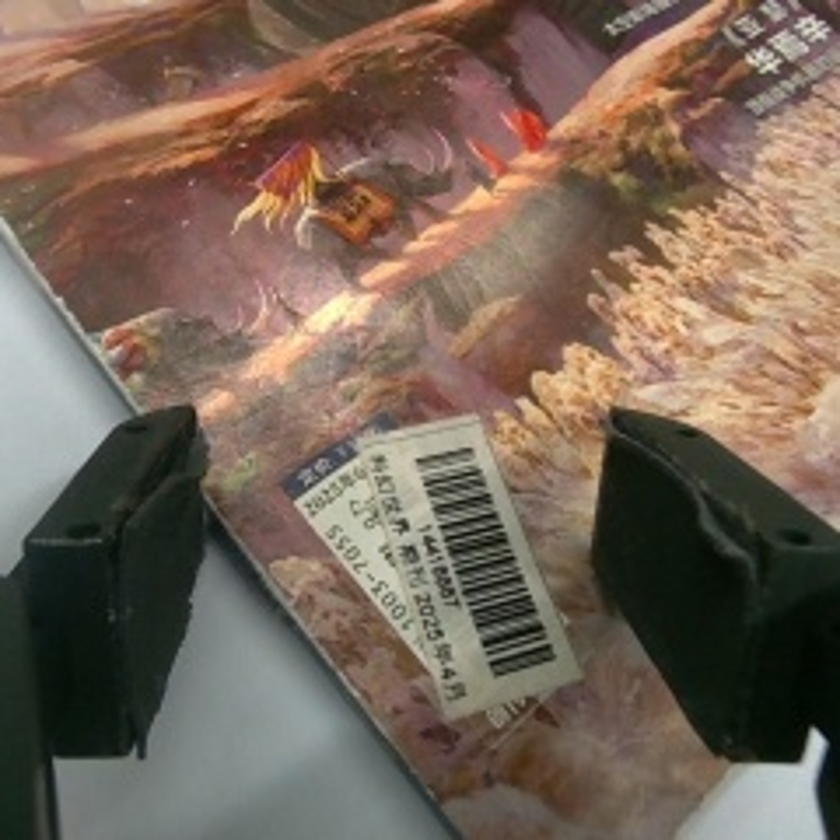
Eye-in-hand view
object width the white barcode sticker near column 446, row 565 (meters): 0.020
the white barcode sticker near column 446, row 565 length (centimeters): 4.1
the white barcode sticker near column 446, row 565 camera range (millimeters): 110
